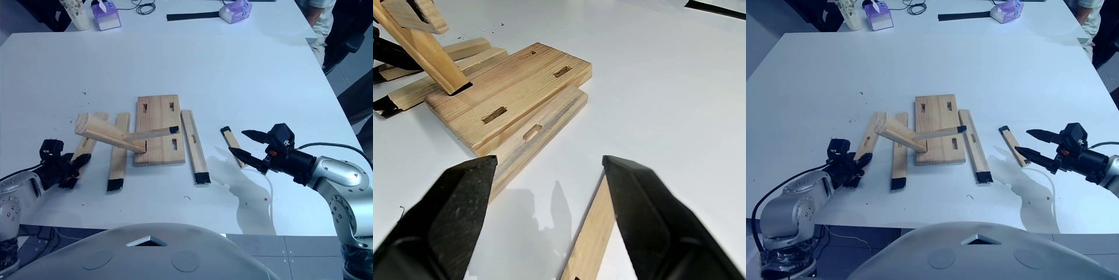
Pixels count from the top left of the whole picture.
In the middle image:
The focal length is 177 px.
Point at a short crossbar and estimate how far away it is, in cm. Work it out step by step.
Pixel: (591, 239)
Edges: (581, 225), (609, 237)
Apparent size = √((609 - 581)² + (237 - 225)²) = 30 px
Actual size ≈ 2.4 cm
Distance from the camera = focal length · actual size / apparent size = 177 · 2.4 / 30 = 14.2 cm
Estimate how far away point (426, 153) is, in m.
0.20
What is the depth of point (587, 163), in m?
0.19
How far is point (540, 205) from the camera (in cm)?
16.6
